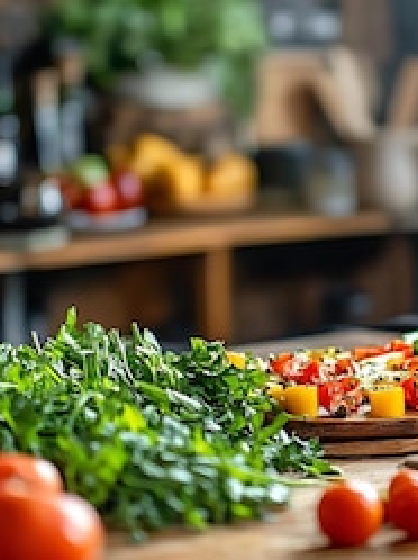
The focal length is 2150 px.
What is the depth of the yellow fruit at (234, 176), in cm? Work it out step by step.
Edge pixels: (205, 175), (257, 175)
Physical span: about 15.0 cm
Apparent span = 257 - 205 = 52 px
Depth = focal length * physical span / apparent span = 2150 * 15.0 / 52 = 620.2 cm
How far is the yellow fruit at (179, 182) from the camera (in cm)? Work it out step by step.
Edge pixels: (149, 184), (203, 184)
Physical span: about 15.1 cm
Apparent span = 203 - 149 = 54 px
Depth = focal length * physical span / apparent span = 2150 * 15.1 / 54 = 601.2 cm
